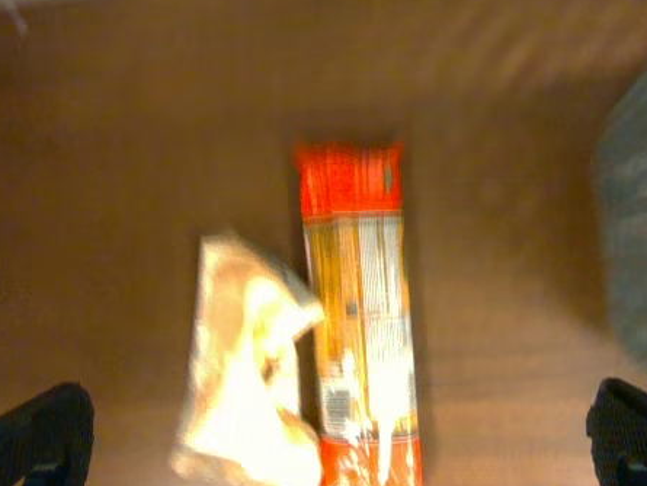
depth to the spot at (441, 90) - 0.423 metres
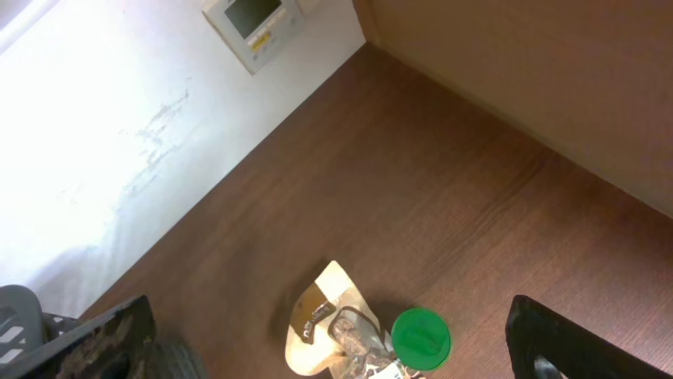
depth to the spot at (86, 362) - 0.068 metres
